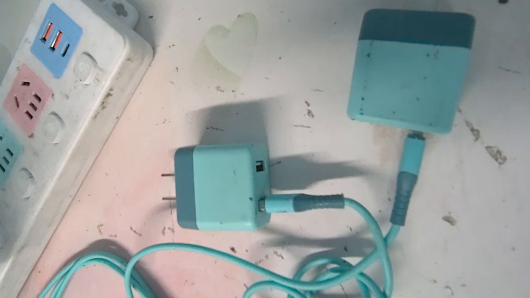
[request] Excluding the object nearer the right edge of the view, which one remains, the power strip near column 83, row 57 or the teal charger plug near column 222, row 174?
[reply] the power strip
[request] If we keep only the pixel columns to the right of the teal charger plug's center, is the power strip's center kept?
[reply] no
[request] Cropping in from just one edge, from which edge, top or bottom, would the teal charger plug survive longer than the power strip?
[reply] top
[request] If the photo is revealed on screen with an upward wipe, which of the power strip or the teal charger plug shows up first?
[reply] the teal charger plug
